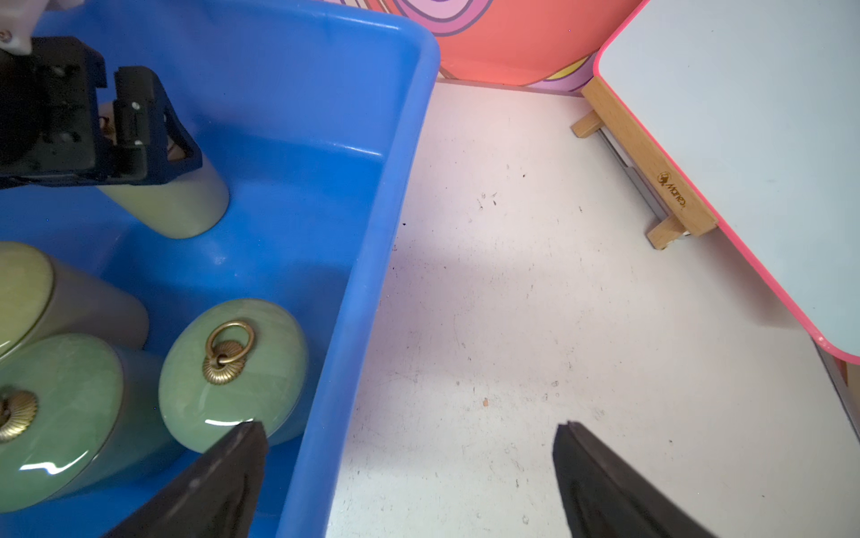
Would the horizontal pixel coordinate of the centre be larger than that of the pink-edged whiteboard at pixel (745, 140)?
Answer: no
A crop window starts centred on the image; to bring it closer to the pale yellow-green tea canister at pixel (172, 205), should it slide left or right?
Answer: left
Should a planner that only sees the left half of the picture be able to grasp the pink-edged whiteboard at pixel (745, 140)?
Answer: no
